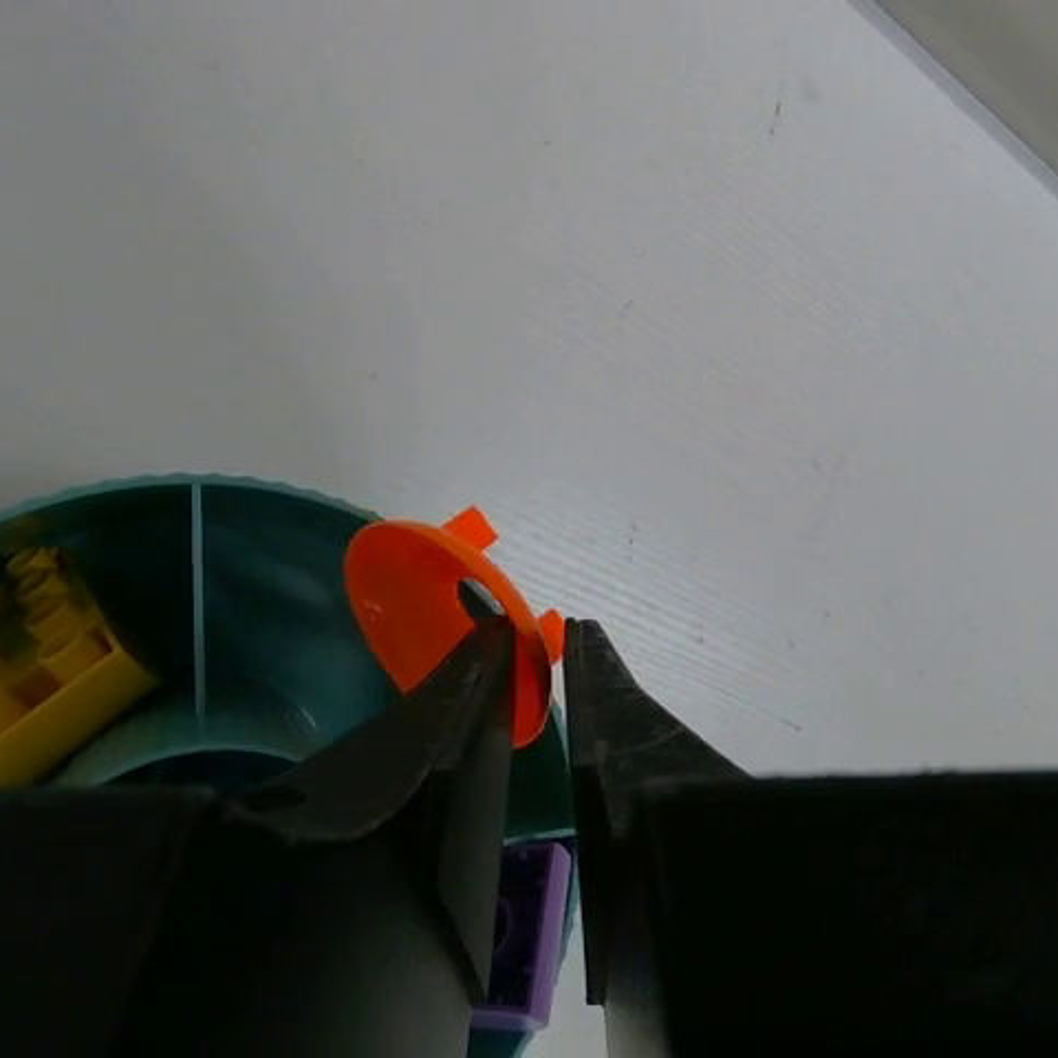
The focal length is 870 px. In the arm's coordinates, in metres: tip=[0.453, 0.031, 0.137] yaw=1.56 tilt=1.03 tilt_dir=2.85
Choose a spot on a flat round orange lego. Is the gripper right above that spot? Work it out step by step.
Flat round orange lego: at (419, 607)
Spot straight below the gripper: (525, 634)
Gap right in the picture ≈ -0.015 m
Gap up in the picture ≈ 0.006 m
Picture right, in the arm's axes = (cos(yaw), sin(yaw)) = (cos(1.56), sin(1.56)) = (0.011, 1.000)
Picture up, in the arm's axes = (-sin(yaw), cos(yaw)) = (-1.000, 0.011)
Move = gap right · picture right + gap up · picture up = -0.015 · (0.011, 1.000) + 0.006 · (-1.000, 0.011) = (-0.006, -0.015) m
Target = tip + move = (0.453, 0.031) + (-0.006, -0.015) = (0.447, 0.016) m
Length of the move = √((-0.006)² + (-0.015)²) = 0.016 m
Lined up (within 0.02 m)? 0.016 < 0.02, so yes
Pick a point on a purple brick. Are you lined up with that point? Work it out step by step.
Purple brick: at (521, 940)
Spot straight below the gripper: (525, 634)
Gap right in the picture ≈ 0.007 m
Gap up in the picture ≈ -0.061 m
Picture right, in the arm's axes = (cos(yaw), sin(yaw)) = (cos(1.56), sin(1.56)) = (0.011, 1.000)
Picture up, in the arm's axes = (-sin(yaw), cos(yaw)) = (-1.000, 0.011)
Move = gap right · picture right + gap up · picture up = 0.007 · (0.011, 1.000) + (-0.061) · (-1.000, 0.011) = (0.061, 0.006) m
Target = tip + move = (0.453, 0.031) + (0.061, 0.006) = (0.514, 0.037) m
Length of the move = √(0.061² + 0.006²) = 0.061 m
Lined up (within 0.02 m)? 0.061 ≥ 0.02, so no
